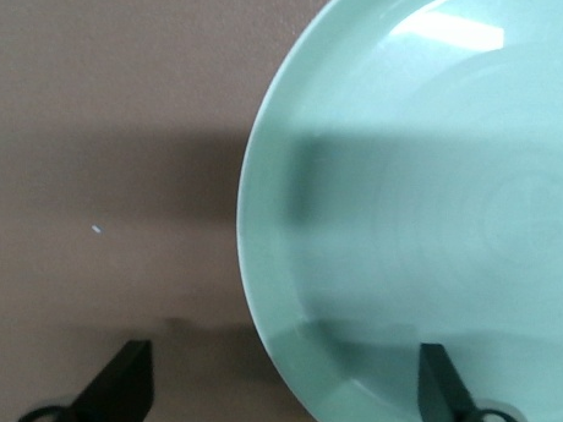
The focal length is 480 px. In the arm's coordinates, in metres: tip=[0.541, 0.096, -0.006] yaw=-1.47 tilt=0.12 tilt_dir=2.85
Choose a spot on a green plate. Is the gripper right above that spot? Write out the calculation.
Green plate: pixel (474, 174)
Going straight down, the gripper lands at: (286, 355)
Gap right in the image ≈ 0.062 m
Gap up in the image ≈ 0.063 m
Image right, in the arm's axes = (cos(yaw), sin(yaw)) = (cos(-1.47), sin(-1.47)) = (0.101, -0.995)
Image up, in the arm's axes = (-sin(yaw), cos(yaw)) = (0.995, 0.101)
Move = gap right × image right + gap up × image up = 0.062 × (0.101, -0.995) + 0.063 × (0.995, 0.101) = (0.069, -0.055) m
Goal = tip + move = (0.541, 0.096) + (0.069, -0.055) = (0.610, 0.041) m
Distance to move = √(0.069² + (-0.055)²) = 0.088 m
Lined up (within 0.02 m)? 0.088 ≥ 0.02, so no
